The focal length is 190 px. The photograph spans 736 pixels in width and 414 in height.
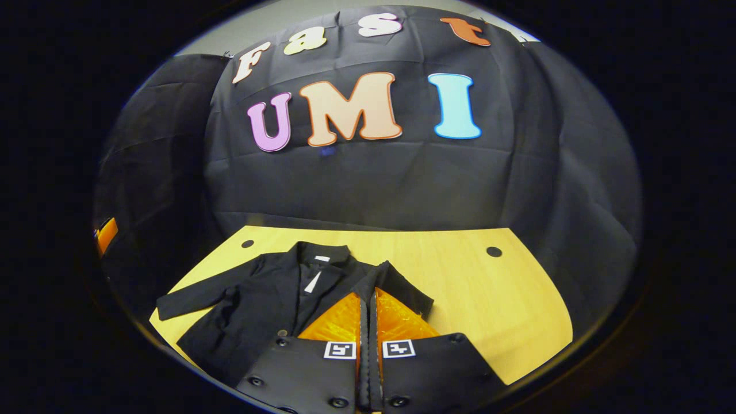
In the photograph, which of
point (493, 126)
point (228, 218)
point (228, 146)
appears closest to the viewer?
point (493, 126)

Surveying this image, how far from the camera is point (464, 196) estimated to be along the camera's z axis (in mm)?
529

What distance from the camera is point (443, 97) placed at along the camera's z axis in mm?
399

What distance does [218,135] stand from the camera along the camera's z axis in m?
0.630

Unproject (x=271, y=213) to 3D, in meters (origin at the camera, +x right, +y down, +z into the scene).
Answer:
(-0.402, -0.058, 0.759)

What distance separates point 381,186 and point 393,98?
0.326 meters

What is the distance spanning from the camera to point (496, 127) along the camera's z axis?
15.39 inches

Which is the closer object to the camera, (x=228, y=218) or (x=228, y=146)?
(x=228, y=146)

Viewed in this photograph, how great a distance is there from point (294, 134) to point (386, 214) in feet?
1.522

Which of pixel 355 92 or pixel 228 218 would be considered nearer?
pixel 355 92

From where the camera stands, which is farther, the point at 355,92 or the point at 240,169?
the point at 240,169

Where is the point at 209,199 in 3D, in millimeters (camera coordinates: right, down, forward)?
(-889, -165, 811)

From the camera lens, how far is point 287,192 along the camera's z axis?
690mm

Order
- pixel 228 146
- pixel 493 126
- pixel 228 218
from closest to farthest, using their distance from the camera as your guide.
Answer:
pixel 493 126 → pixel 228 146 → pixel 228 218

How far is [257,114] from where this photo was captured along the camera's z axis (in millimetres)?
550

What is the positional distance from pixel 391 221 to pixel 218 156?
3.017ft

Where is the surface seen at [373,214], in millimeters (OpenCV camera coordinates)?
(33, -43, 645)

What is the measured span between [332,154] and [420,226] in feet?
1.316

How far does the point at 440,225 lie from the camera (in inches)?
23.53

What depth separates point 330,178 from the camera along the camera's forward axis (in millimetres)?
624

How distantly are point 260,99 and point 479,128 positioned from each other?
80.9cm

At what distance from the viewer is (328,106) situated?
500 mm

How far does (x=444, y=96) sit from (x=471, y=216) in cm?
44.1
